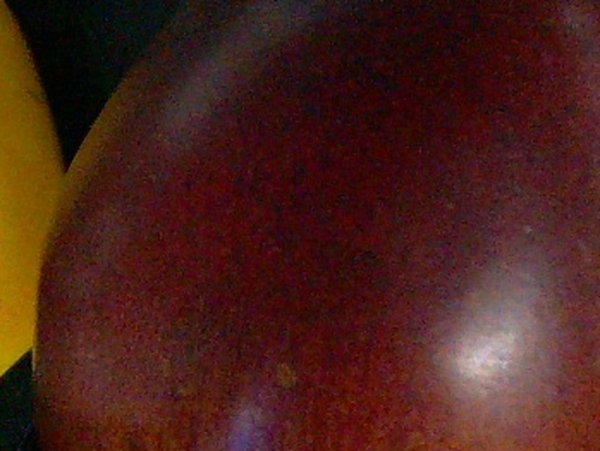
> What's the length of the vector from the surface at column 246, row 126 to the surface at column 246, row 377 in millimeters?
22 mm
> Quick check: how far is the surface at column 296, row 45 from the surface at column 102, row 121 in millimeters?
25 mm
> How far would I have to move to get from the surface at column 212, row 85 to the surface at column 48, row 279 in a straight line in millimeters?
27 mm
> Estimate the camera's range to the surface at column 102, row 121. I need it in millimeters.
74 mm
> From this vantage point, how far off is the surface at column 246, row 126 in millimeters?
62 mm
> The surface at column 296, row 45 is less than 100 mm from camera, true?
yes
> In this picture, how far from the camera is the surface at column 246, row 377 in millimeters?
59 mm
